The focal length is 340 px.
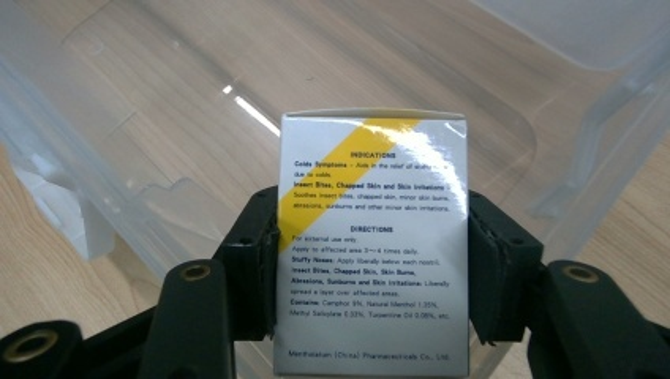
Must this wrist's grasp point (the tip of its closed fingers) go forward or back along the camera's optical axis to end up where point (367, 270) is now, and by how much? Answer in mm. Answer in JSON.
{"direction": "back", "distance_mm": 30}

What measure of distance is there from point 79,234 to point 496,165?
0.211 metres

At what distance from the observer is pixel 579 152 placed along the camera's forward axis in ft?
0.652

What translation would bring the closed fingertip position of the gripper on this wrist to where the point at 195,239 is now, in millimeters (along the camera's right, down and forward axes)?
(-88, 20, 83)

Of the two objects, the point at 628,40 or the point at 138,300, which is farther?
the point at 628,40

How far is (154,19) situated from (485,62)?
0.766ft

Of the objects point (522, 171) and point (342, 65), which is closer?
point (522, 171)

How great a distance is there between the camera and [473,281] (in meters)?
0.082

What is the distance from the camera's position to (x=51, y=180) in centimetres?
10.8

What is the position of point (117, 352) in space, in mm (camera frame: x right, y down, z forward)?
(-41, 31, 64)

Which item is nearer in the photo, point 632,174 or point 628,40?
point 632,174

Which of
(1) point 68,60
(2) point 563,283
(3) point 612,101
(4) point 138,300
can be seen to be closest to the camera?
(2) point 563,283

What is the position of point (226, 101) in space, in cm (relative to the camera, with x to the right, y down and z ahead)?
(-6.9, -5.7, 22.1)

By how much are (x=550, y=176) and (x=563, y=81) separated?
66 mm

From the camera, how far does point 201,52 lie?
0.235 m

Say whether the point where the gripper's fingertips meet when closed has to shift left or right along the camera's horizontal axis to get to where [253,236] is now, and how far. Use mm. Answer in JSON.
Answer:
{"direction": "left", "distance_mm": 27}

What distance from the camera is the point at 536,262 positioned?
70mm

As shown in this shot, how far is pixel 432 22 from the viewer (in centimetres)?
23.1

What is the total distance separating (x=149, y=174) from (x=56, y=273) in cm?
7.5

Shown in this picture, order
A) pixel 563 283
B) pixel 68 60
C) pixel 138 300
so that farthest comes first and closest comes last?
pixel 68 60, pixel 138 300, pixel 563 283

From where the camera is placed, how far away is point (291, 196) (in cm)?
8.6

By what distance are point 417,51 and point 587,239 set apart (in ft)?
0.489

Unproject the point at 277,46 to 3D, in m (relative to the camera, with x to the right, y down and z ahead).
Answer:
(-0.038, -0.098, 0.232)

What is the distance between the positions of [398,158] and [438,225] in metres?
0.019

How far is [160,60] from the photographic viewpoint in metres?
0.235

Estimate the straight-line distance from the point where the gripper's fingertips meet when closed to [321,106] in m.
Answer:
0.121

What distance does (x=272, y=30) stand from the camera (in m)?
0.237
